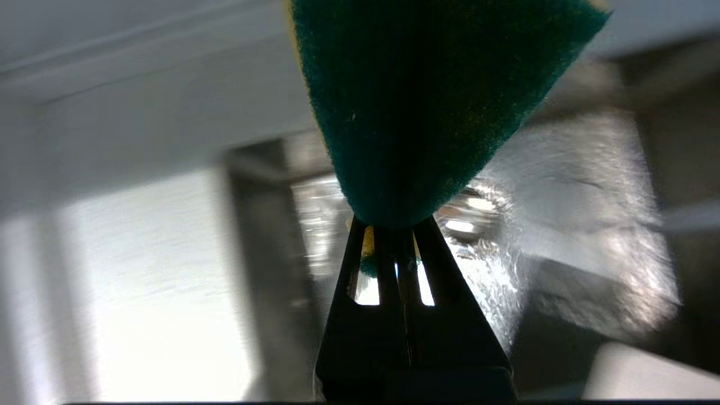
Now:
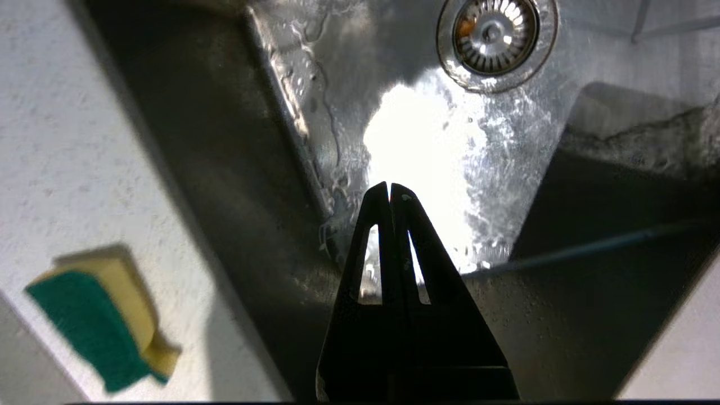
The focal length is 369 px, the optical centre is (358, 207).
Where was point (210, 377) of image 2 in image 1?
out of view
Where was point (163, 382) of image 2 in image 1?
out of view
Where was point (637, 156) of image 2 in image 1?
[579, 316]
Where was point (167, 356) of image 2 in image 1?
out of view
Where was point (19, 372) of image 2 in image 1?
out of view
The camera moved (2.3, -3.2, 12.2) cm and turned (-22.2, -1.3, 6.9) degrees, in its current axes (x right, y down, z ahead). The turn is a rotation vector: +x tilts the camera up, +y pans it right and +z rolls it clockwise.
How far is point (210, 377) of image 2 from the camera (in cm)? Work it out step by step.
In image 1: out of view, so can't triangulate
Depth ≈ 26.2 cm
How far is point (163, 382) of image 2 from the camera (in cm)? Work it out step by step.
In image 1: out of view, so can't triangulate
Depth ≈ 26.8 cm
